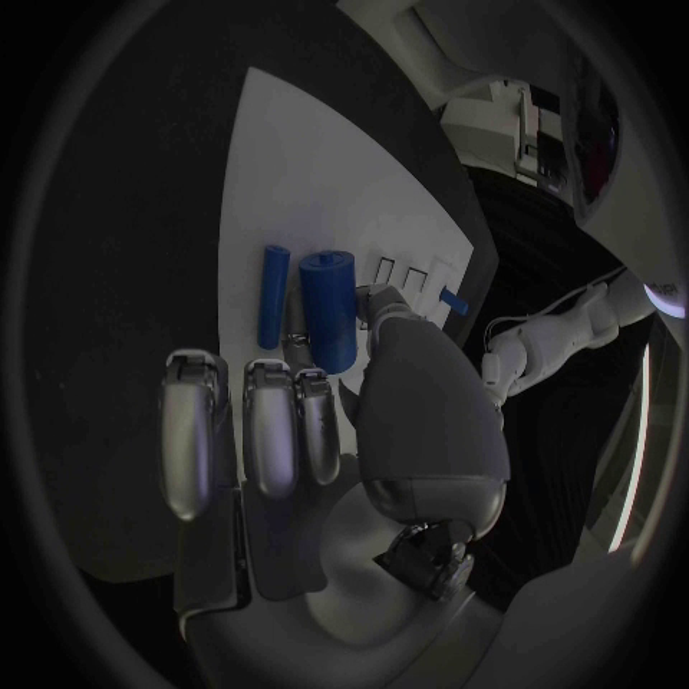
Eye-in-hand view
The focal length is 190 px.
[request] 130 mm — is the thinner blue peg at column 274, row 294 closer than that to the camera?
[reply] yes
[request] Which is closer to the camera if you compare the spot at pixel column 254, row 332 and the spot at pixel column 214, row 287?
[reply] spot at pixel column 214, row 287
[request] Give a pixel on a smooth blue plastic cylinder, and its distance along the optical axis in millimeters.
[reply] column 326, row 307, 110 mm
